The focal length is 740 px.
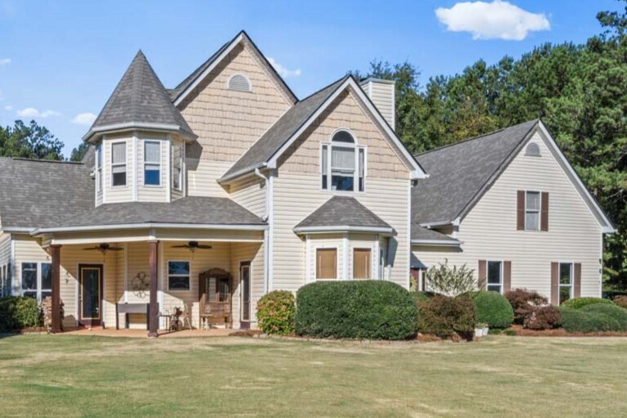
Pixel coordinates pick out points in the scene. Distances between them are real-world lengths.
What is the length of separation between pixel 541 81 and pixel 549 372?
4238 cm

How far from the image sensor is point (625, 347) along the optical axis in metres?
21.9

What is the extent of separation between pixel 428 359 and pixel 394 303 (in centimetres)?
399

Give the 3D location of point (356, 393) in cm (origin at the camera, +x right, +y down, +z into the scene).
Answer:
(71, 303, 1214)

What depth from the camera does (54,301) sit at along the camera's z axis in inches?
924

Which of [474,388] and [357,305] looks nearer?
[474,388]

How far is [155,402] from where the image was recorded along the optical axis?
10.8 metres

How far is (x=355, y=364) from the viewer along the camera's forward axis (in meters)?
16.0

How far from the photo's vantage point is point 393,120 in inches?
1138

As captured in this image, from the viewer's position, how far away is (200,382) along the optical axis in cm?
1287

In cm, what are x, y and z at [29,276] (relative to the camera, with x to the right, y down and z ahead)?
(-1039, 245, 2672)

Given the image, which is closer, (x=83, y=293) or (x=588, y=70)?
(x=83, y=293)

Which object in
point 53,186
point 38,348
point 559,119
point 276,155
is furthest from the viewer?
point 559,119

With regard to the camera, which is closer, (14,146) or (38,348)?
(38,348)

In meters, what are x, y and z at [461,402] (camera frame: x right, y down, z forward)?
(2.28, 2.99, 11.44)

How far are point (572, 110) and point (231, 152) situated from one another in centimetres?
1949

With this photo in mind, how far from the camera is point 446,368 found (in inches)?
615

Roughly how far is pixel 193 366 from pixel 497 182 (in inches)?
743

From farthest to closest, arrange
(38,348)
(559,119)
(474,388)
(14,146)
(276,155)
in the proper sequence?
(14,146)
(559,119)
(276,155)
(38,348)
(474,388)

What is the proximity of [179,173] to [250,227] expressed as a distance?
4.02 meters

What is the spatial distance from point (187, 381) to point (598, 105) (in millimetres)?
30062

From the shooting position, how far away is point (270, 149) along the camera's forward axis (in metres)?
24.6

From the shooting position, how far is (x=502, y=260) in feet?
100
